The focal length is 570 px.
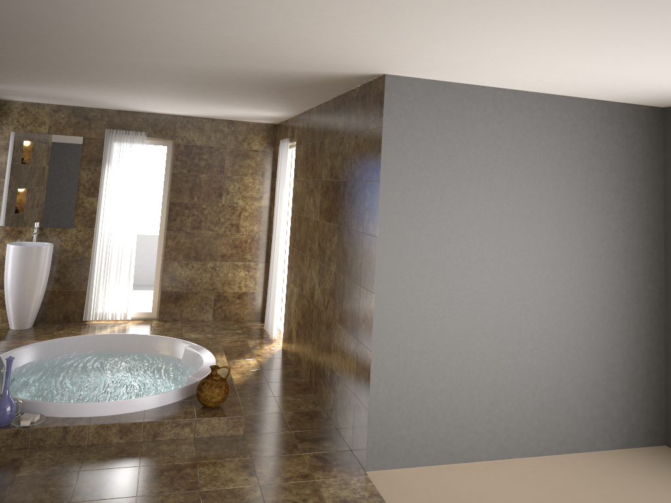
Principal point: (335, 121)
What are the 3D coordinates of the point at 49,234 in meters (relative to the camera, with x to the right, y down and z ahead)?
(-3.30, 1.31, 6.54)

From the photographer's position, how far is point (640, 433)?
409 cm

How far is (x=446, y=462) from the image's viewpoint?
3648mm

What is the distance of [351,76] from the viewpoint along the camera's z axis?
3.95 m

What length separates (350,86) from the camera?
4.31 m

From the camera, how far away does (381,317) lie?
361 cm

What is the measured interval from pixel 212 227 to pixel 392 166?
13.1 feet

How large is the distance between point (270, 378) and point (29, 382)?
1.93 m

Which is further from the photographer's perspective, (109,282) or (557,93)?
(109,282)

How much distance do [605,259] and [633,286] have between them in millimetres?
326

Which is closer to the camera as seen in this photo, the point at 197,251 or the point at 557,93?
the point at 557,93

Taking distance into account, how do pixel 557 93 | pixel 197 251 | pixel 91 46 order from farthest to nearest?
1. pixel 197 251
2. pixel 557 93
3. pixel 91 46

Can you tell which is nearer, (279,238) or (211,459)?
(211,459)

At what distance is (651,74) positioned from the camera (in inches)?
132

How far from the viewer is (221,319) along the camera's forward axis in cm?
700

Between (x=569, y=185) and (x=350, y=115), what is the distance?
66.7 inches

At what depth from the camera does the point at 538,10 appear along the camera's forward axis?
2.32 m

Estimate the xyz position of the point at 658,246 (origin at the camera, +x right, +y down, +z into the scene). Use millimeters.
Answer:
(2450, 950, 4290)

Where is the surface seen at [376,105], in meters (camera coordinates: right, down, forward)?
(0.28, -0.11, 3.89)

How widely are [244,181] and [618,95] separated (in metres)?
4.61

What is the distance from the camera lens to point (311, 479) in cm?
336

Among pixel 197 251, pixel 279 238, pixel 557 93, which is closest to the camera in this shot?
pixel 557 93

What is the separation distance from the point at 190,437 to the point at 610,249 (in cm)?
324
